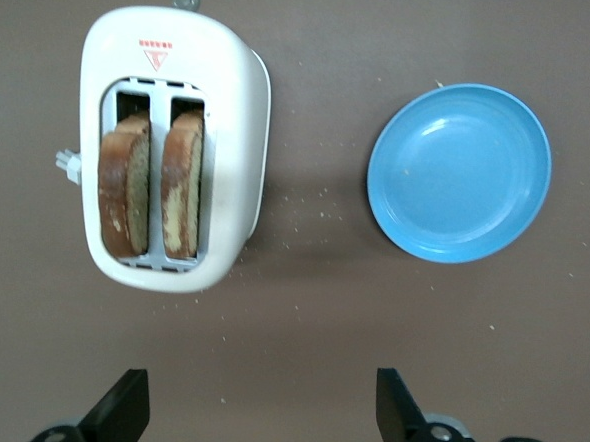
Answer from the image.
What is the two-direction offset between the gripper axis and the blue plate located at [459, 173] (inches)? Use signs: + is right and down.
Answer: 8.1, -4.0
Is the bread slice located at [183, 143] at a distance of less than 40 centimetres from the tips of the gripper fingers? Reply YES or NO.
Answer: YES
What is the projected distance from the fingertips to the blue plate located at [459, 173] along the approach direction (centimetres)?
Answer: 28.9
